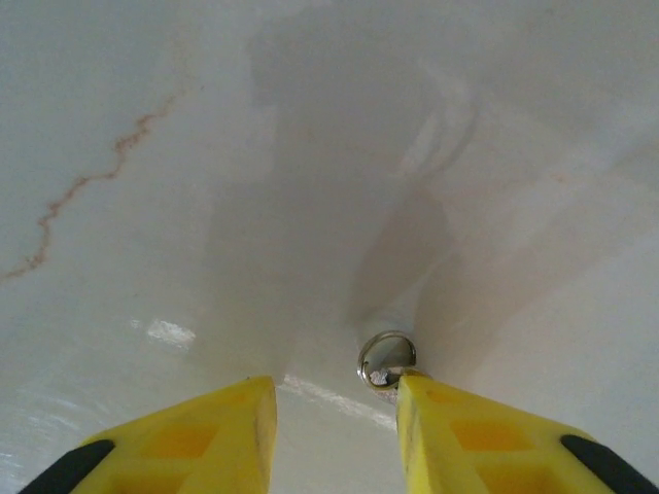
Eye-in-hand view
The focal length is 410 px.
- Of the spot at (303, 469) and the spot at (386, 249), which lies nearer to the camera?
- The spot at (386, 249)
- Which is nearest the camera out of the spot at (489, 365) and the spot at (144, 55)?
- The spot at (144, 55)
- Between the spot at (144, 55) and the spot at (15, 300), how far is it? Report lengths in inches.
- Approximately 2.4 inches
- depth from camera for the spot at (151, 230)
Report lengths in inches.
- Approximately 3.3 inches
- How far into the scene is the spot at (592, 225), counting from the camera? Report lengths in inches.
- Approximately 3.3 inches
